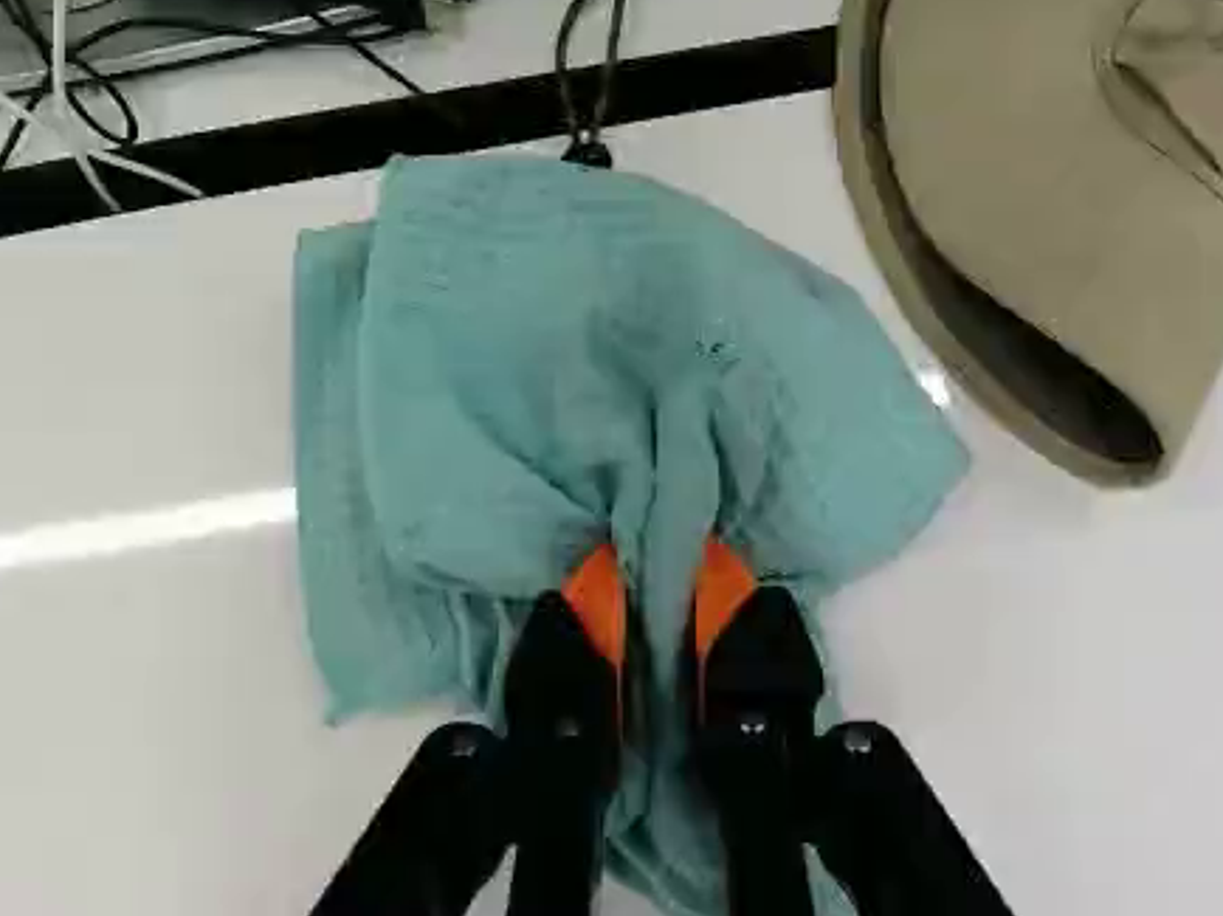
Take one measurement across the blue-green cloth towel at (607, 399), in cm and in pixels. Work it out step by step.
Real size: about 15.0 cm
Edges: (459, 693), (706, 205)
Size in the image = sqrt((706 - 459)^2 + (693 - 205)^2) = 547 px
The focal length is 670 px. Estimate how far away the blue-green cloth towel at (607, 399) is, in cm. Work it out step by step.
Distance = focal length * real size / size in the image = 670 * 15.0 / 547 = 18.4 cm
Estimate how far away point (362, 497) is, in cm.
19.3
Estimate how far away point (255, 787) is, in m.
0.194
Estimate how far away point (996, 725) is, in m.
0.198
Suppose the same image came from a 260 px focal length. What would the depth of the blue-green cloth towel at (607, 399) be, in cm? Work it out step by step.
Distance = focal length * real size / size in the image = 260 * 15.0 / 547 = 7.1 cm
